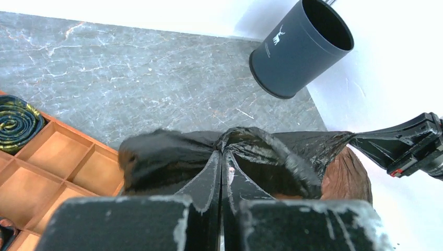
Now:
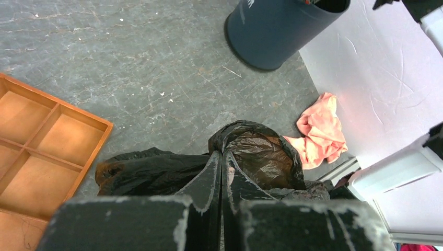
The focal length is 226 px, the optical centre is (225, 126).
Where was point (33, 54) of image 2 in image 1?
[77, 100]
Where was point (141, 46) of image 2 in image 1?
[164, 92]
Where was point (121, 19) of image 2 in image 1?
[149, 69]
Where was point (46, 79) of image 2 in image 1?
[85, 121]
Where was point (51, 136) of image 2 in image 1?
[84, 171]
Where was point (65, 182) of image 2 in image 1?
hidden
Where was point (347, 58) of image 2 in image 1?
[356, 101]
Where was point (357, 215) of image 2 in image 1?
on the gripper
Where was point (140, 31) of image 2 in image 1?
[165, 78]
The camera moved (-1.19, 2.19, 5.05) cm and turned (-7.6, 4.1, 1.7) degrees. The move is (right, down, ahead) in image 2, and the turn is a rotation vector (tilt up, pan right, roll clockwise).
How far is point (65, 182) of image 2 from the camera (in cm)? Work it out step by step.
Match in image 1: hidden, so can't triangulate
Depth by eye ≈ 37.0 cm
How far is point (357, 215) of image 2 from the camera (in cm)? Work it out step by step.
Match in image 1: it moves with the camera, so can't triangulate
Depth by eye ≈ 3.2 cm
